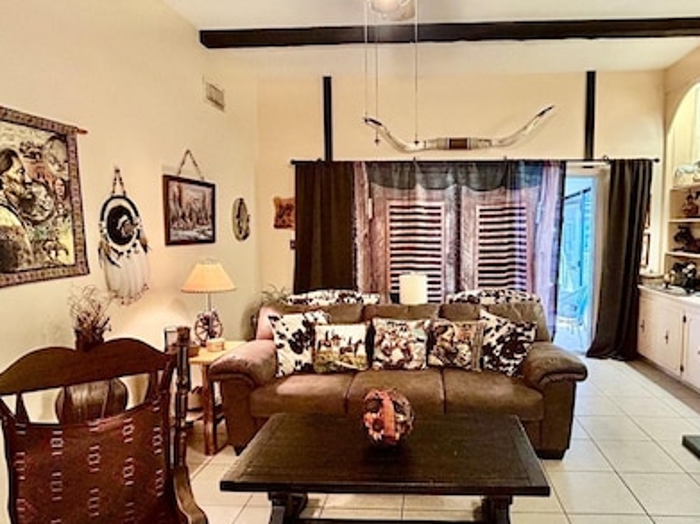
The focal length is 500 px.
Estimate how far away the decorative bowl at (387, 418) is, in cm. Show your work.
Edges: (387, 389), (387, 448)
Actual size ≈ 24.6 cm
Size in the image = 448 - 389 = 59 px
Depth = focal length · actual size / size in the image = 500 · 24.6 / 59 = 208.5 cm
